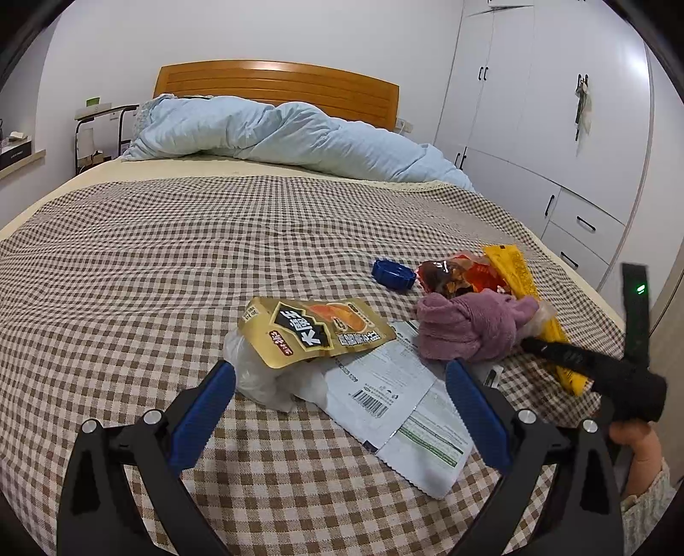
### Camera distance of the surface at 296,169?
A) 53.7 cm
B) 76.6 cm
B)

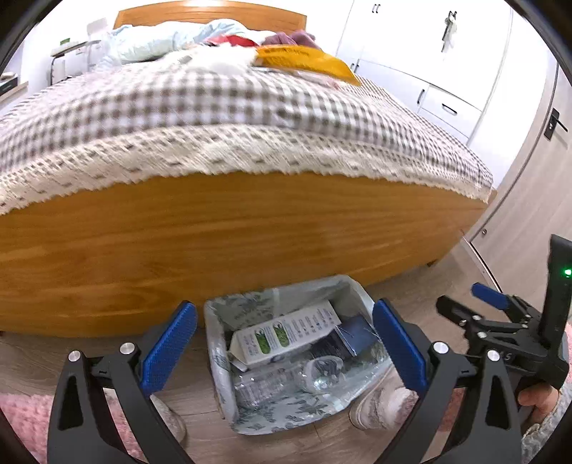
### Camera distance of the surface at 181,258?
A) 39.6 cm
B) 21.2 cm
B)

